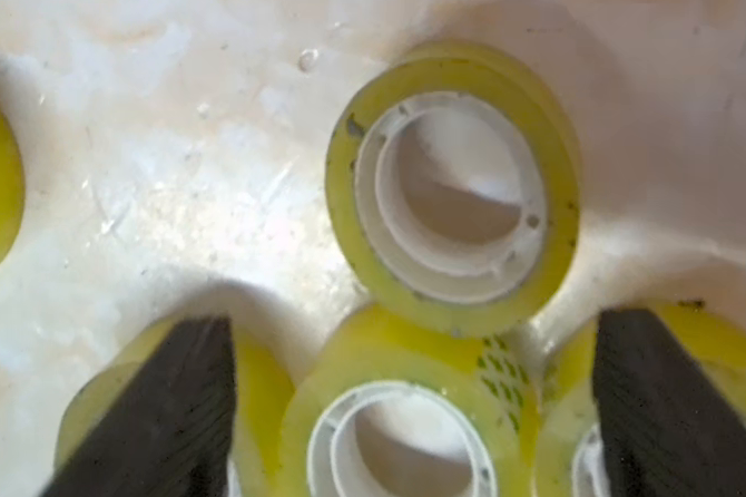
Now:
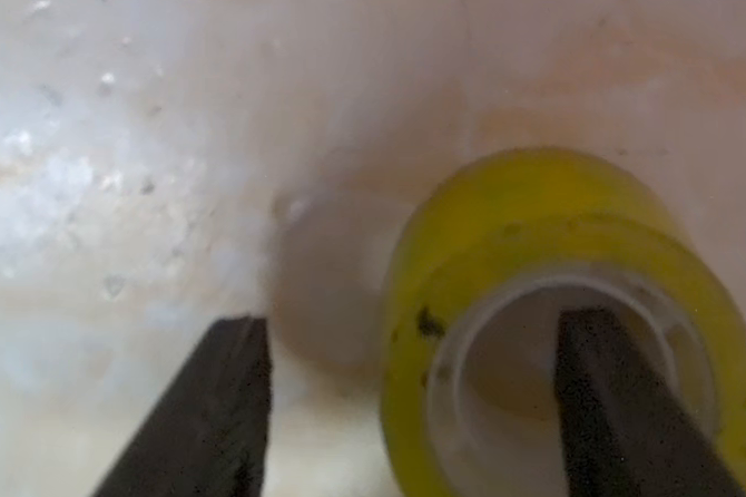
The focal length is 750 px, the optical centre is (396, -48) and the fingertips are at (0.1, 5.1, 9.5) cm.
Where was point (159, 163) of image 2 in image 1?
[230, 29]
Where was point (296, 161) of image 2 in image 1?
[312, 31]
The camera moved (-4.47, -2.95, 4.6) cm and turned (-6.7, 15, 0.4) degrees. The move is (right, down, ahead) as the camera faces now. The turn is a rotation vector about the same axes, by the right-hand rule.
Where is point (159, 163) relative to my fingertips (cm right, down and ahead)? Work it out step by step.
Match in image 1: (230, 29)
Lens distortion: small
Without the rotation = (230, 29) rotated by (6.7, -15, -0.4) degrees = (8, -54)
Disparity in y = -54 - 163 = -217 px
Pixels from centre = -54 - (-48) = -6 px
Depth = (focal length · move down - pixels from centre · move ahead) / disparity = (750 · (-2.95) - (-6) · 4.6) / (-217) = (-2212.5 - (-27.6)) / (-217) = -2184.9 / (-217) = 10.1 cm
Right of the camera ≈ -3.2 cm
Down from the camera ≈ 2.6 cm
Offset = (right, down, depth) - fingertips = (-3.2, 2.6, 10.1) - (0.1, 5.1, 9.5) = (-3.3, -2.5, 0.6) cm
Is that point where the fingertips would close? no
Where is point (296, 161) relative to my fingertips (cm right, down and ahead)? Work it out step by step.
Match in image 1: (312, 31)
Lens distortion: small
Without the rotation = (312, 31) rotated by (6.7, -15, -0.4) degrees = (103, -54)
Disparity in y = -54 - 161 = -215 px
Pixels from centre = -54 - (-48) = -6 px
Depth = (focal length · move down - pixels from centre · move ahead) / disparity = (750 · (-2.95) - (-6) · 4.6) / (-215) = (-2212.5 - (-27.6)) / (-215) = -2184.9 / (-215) = 10.2 cm
Right of the camera ≈ -1.4 cm
Down from the camera ≈ 2.6 cm
Offset = (right, down, depth) - fingertips = (-1.4, 2.6, 10.2) - (0.1, 5.1, 9.5) = (-1.5, -2.5, 0.7) cm
Is that point where the fingertips would close? no
